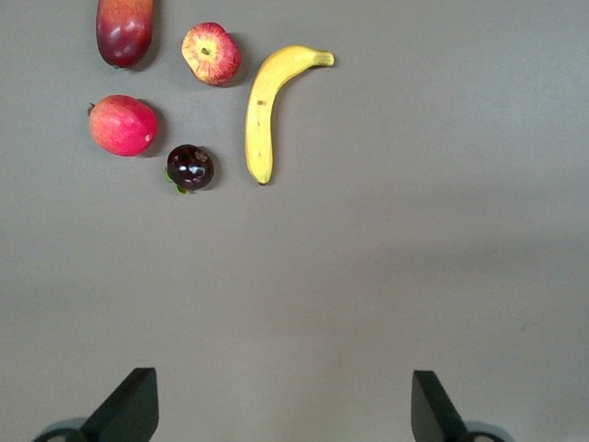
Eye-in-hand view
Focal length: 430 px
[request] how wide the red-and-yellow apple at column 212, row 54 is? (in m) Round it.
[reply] 0.06 m
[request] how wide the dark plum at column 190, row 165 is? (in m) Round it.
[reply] 0.06 m
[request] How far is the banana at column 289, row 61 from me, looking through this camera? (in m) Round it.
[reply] 0.55 m
